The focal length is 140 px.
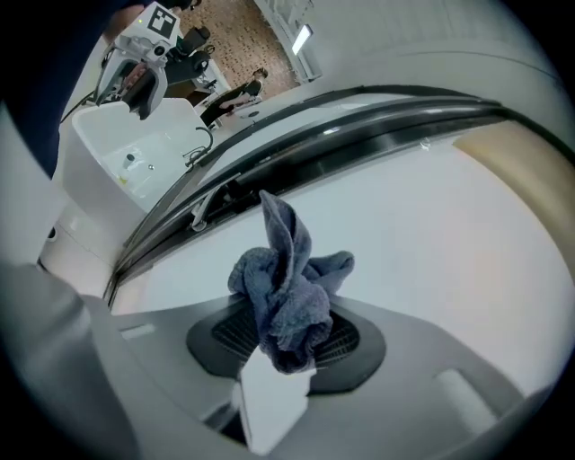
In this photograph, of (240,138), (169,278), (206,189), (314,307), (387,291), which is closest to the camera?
(314,307)

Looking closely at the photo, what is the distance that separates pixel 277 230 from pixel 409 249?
0.131 metres

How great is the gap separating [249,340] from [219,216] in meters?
0.239

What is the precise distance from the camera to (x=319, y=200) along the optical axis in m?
0.201

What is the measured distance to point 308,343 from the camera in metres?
0.078

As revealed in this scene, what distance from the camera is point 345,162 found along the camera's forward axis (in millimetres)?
214

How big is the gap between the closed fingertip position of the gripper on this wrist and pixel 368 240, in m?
0.106

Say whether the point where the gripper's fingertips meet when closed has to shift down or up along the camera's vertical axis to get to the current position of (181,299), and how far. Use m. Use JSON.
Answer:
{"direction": "down", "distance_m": 0.079}

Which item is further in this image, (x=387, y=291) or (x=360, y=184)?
(x=360, y=184)

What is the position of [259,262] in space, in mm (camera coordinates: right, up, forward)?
(-19, -24, 88)

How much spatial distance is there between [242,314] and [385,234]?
6.00 inches

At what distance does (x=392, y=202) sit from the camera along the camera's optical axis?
147 millimetres

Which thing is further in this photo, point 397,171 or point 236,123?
point 236,123

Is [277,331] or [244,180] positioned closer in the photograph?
[277,331]

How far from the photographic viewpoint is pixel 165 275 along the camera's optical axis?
0.845 ft

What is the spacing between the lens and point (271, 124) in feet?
4.879

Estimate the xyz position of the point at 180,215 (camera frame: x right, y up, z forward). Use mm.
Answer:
(-299, 31, 321)

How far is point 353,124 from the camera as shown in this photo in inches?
9.33

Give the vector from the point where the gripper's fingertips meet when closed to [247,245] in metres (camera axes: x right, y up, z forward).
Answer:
(-0.055, 0.023, 0.099)

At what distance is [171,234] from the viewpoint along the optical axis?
35.7 cm

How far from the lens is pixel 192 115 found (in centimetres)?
115.6

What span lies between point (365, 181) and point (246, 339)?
23.9cm

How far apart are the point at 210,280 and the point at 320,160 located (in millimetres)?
293

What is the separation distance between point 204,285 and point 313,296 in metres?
0.195

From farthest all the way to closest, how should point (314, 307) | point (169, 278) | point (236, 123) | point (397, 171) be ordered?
point (236, 123)
point (169, 278)
point (397, 171)
point (314, 307)

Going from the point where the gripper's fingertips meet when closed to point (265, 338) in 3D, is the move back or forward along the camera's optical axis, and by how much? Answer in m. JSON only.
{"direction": "back", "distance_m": 0.022}

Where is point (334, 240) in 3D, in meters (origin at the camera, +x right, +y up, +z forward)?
(0.055, -0.016, 0.152)
